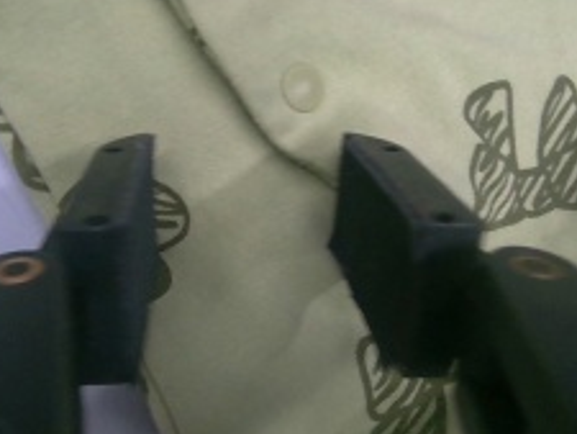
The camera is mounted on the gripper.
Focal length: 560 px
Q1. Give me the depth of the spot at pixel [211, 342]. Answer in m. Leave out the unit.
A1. 0.097

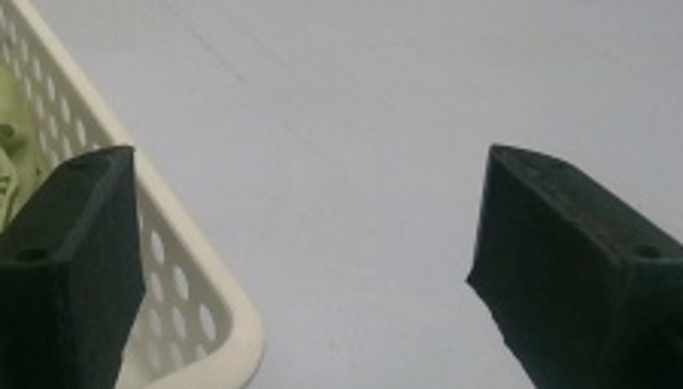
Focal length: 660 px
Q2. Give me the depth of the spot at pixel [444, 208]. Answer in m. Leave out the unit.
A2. 0.304

